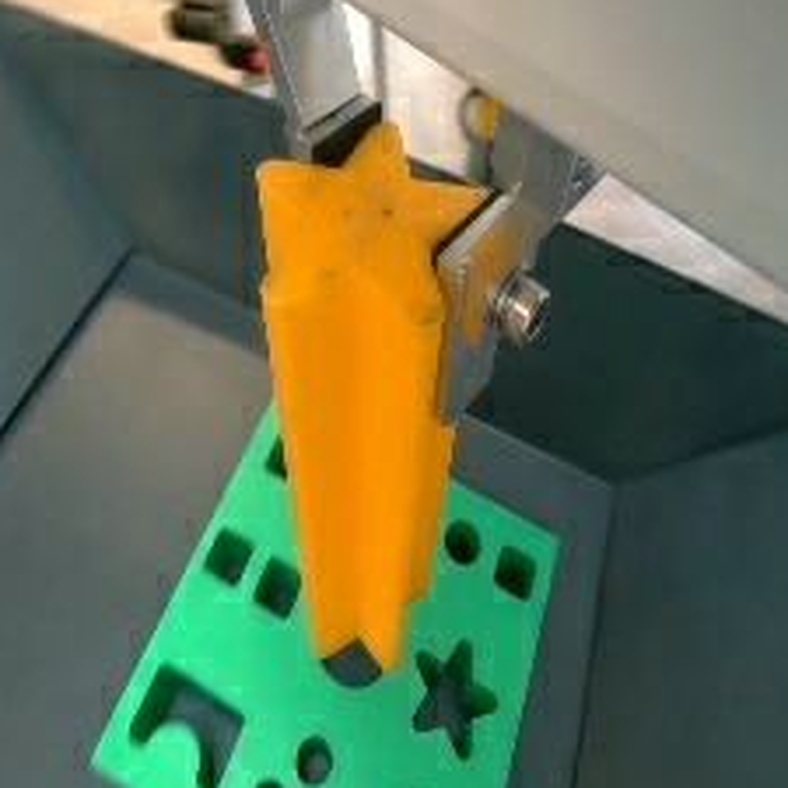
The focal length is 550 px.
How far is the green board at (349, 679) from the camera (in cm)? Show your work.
Real size ≈ 22.9 cm
Edge pixels: (175, 592), (510, 760)
Size in the image = √((510 - 175)² + (760 - 592)²) = 375 px
Depth = focal length · real size / size in the image = 550 · 22.9 / 375 = 33.6 cm
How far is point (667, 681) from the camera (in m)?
0.362
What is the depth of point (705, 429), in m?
0.418
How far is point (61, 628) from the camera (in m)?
0.399
